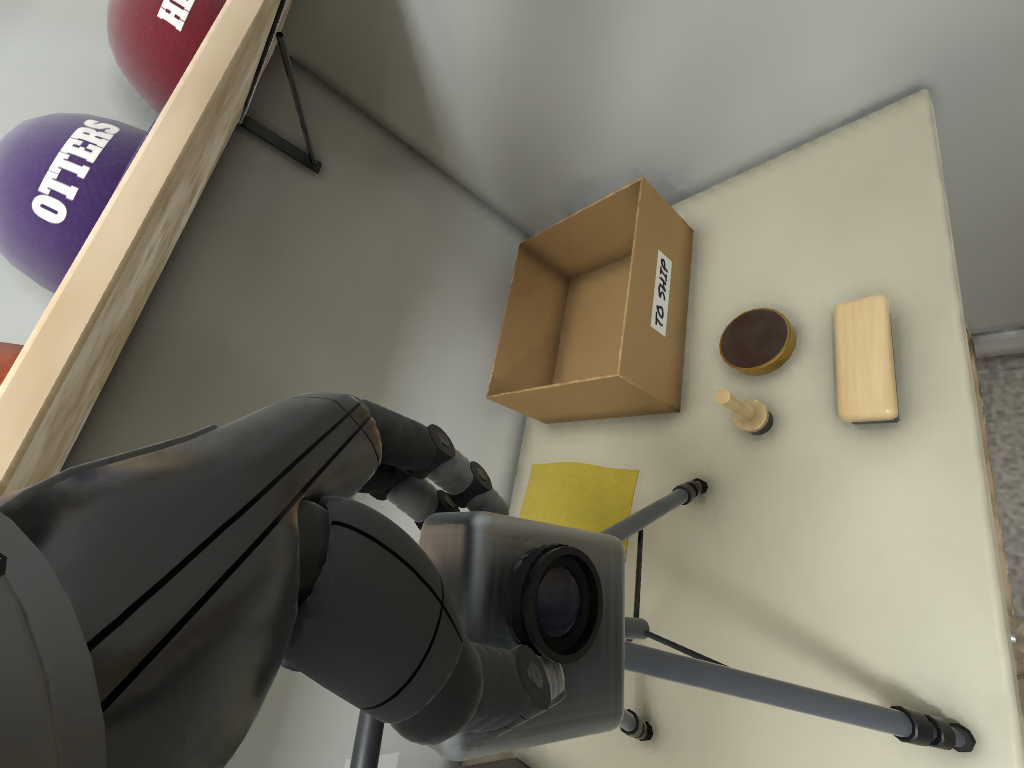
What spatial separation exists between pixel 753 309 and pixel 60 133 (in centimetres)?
69.4

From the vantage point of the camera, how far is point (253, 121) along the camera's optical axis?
60.8cm

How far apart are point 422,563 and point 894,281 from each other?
59.8 centimetres

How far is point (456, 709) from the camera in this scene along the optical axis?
0.080 m

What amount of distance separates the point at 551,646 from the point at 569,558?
23 millimetres

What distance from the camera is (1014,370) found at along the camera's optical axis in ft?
3.180

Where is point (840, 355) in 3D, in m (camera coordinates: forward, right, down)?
(0.461, 0.332, -0.029)

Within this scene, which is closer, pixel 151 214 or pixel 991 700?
pixel 151 214

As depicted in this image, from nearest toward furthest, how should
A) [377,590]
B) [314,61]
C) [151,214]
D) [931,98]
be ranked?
[377,590] → [151,214] → [931,98] → [314,61]

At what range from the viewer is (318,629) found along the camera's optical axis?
67 millimetres

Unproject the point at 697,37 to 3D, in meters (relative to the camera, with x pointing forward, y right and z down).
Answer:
(0.535, 0.218, -0.407)

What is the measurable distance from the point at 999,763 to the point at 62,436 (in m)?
0.737

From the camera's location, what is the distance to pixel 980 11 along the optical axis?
18.25 inches

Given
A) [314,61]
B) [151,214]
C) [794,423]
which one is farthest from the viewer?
[314,61]

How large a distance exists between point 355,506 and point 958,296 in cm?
59.4

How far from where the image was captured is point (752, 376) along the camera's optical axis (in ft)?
1.839

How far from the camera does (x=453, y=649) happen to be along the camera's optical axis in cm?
8.0

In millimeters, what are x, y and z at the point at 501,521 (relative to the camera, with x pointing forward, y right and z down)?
(132, -3, 40)

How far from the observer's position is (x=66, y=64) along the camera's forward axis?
49.4cm

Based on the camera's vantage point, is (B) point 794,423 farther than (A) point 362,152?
No

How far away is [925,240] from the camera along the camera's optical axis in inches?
18.65

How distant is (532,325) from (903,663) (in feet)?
2.047

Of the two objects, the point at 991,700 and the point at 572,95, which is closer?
the point at 991,700
